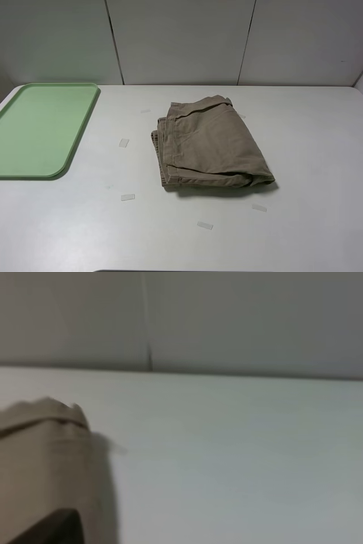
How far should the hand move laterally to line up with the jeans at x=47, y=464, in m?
0.206 m left to line up with the jeans at x=47, y=464.
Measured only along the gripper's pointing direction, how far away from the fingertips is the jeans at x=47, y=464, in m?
Still 0.327 m.
